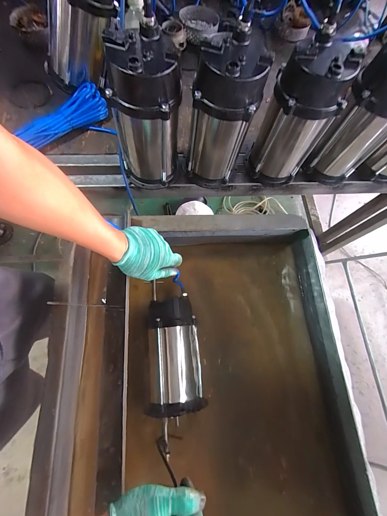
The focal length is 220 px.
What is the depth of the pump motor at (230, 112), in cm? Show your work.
Endpoints: (247, 21), (199, 185)
True size ~ 35.2 cm
Size in pixels = sqrt((247 - 199)**2 + (185 - 21)**2) = 171 px
Distance = focal length * true size / size in pixels = 220 * 35.2 / 171 = 45.3 cm
